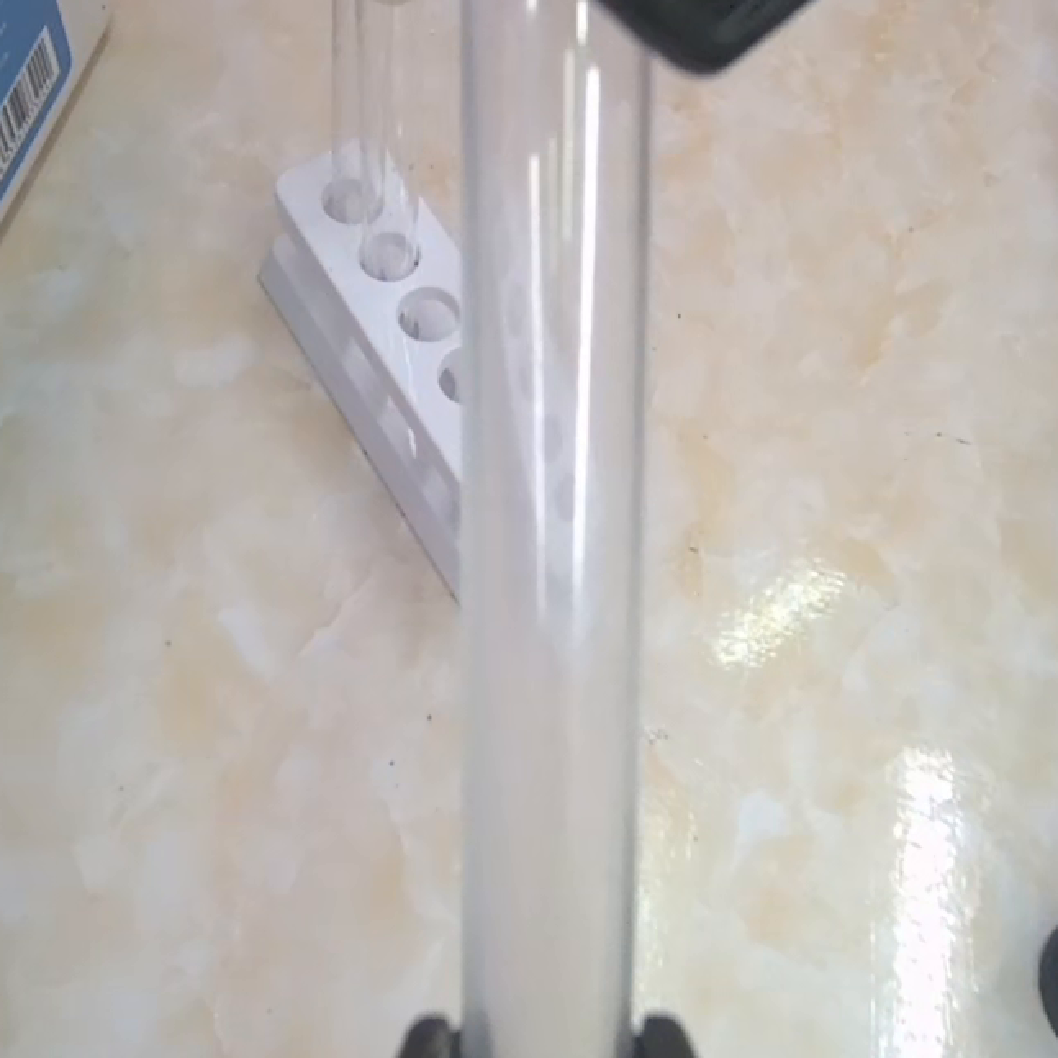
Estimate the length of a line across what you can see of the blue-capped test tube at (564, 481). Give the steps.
True size ≈ 1.3 cm
Endpoints: (462, 481), (641, 481)
Size in pixels = 641 - 462 = 179 px
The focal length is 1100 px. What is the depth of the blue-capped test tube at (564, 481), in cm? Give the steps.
Distance = focal length × true size / size in pixels = 1100 × 1.3 / 179 = 8.0 cm
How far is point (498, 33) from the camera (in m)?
0.08
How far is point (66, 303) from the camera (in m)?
0.35
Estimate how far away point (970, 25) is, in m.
0.45
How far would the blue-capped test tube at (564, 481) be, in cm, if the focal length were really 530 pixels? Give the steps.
Distance = focal length × true size / size in pixels = 530 × 1.3 / 179 = 3.8 cm
